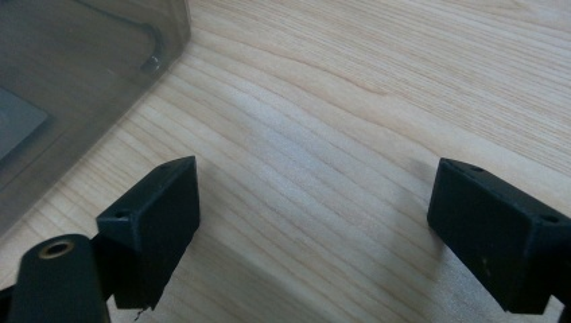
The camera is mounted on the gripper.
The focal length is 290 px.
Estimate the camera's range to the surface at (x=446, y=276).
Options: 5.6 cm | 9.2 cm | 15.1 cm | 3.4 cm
9.2 cm
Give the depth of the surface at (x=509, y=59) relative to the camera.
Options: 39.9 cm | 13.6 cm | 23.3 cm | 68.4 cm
13.6 cm
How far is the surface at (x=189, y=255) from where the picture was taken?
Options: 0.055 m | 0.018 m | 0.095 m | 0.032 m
0.095 m
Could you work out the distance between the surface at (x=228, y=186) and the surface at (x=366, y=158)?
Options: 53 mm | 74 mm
53 mm
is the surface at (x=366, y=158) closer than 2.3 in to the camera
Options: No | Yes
No
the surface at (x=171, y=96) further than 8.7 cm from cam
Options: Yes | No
Yes
